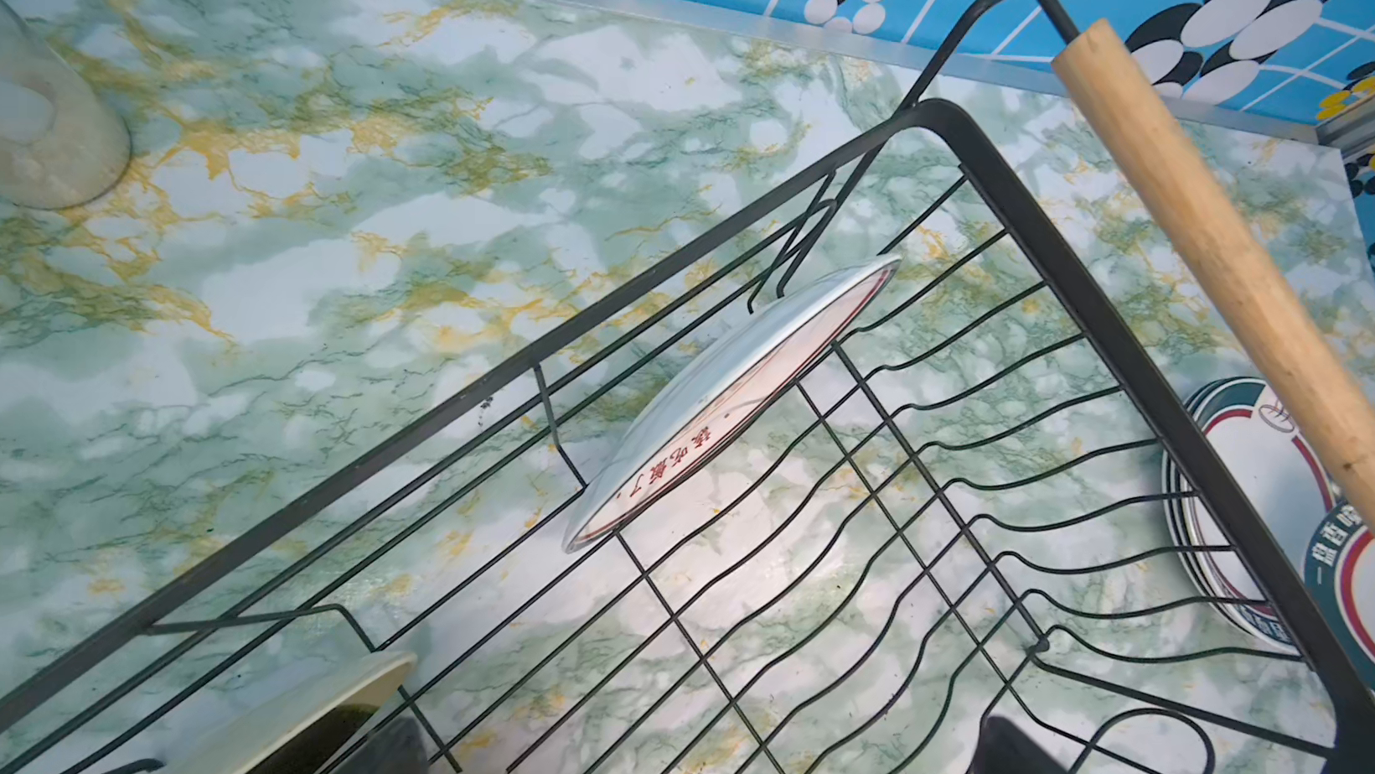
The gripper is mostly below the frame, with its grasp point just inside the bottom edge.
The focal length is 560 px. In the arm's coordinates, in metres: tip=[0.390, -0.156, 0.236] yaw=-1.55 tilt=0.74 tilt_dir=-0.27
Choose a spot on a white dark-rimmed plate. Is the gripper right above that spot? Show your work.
White dark-rimmed plate: pixel (726, 387)
Going straight down, the gripper lands at: (585, 625)
Offset right in the image ≈ 0.024 m
Offset up in the image ≈ 0.076 m
Image right, in the arm's axes = (cos(yaw), sin(yaw)) = (cos(-1.55), sin(-1.55)) = (0.021, -1.000)
Image up, in the arm's axes = (-sin(yaw), cos(yaw)) = (1.000, 0.021)
Move = offset right × image right + offset up × image up = 0.024 × (0.021, -1.000) + 0.076 × (1.000, 0.021) = (0.077, -0.022) m
Target = tip + move = (0.390, -0.156) + (0.077, -0.022) = (0.467, -0.178) m
Length of the move = √(0.077² + (-0.022)²) = 0.080 m
Lined up (within 0.02 m)? 0.080 ≥ 0.02, so no
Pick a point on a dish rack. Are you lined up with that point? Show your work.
Dish rack: pixel (731, 684)
Going straight down, the gripper lands at: (585, 625)
Offset right in the image ≈ 0.081 m
Offset up in the image ≈ -0.031 m
Image right, in the arm's axes = (cos(yaw), sin(yaw)) = (cos(-1.55), sin(-1.55)) = (0.021, -1.000)
Image up, in the arm's axes = (-sin(yaw), cos(yaw)) = (1.000, 0.021)
Move = offset right × image right + offset up × image up = 0.081 × (0.021, -1.000) + (-0.031) × (1.000, 0.021) = (-0.029, -0.082) m
Target = tip + move = (0.390, -0.156) + (-0.029, -0.082) = (0.361, -0.238) m
Length of the move = √((-0.029)² + (-0.082)²) = 0.087 m
Lined up (within 0.02 m)? 0.087 ≥ 0.02, so no
